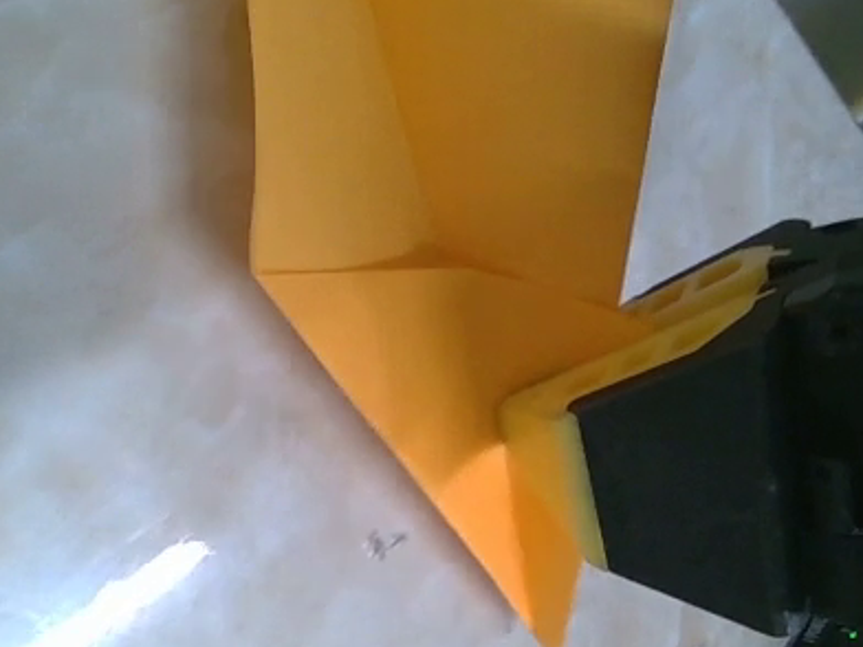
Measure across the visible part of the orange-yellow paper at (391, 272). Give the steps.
True span ≈ 7.2 cm
Opposite edges: (256, 272), (621, 272)
Span in pixels = 621 − 256 = 365 px
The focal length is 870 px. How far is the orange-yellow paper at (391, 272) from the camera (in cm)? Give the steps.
Distance = focal length × true span / span in pixels = 870 × 7.2 / 365 = 17.2 cm
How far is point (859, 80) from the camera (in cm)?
11.8
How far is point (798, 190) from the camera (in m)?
0.355
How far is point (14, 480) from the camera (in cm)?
12.9
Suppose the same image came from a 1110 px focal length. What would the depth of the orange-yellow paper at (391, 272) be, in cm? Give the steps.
Distance = focal length × true span / span in pixels = 1110 × 7.2 / 365 = 21.9 cm
